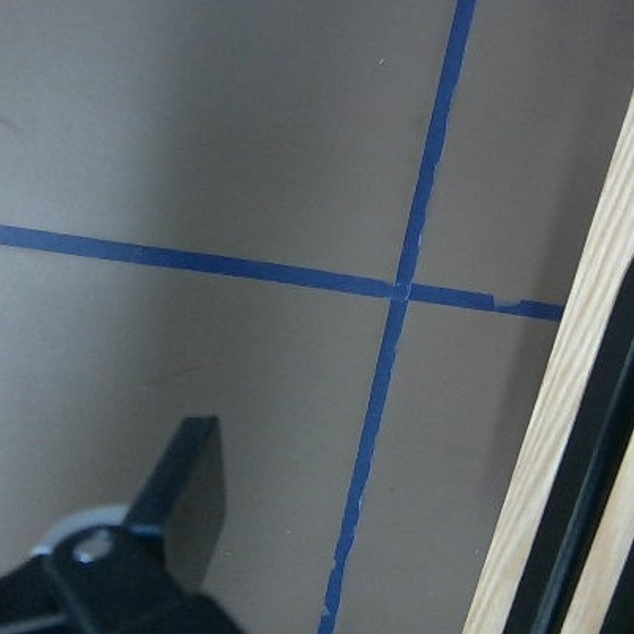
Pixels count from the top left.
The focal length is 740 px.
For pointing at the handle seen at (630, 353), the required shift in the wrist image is up.
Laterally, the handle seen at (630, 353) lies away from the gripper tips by 4cm right.
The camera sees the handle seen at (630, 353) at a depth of 14cm.
